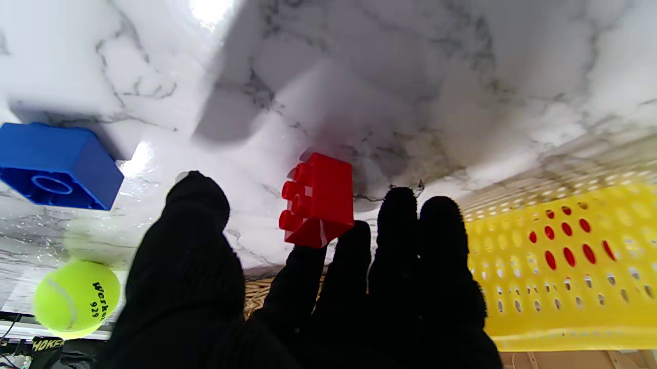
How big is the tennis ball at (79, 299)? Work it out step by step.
Real size ≈ 6.3 cm
Edge pixels: (50, 273), (103, 321)
Size in the image = √((103 - 50)² + (321 - 273)²) = 72 px
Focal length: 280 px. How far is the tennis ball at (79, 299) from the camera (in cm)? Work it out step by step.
Depth = focal length × real size / size in the image = 280 × 6.3 / 72 = 24.5 cm
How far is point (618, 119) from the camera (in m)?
0.102
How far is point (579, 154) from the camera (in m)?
0.120
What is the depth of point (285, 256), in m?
0.248
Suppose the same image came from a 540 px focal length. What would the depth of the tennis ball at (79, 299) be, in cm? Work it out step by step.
Depth = focal length × real size / size in the image = 540 × 6.3 / 72 = 47.2 cm
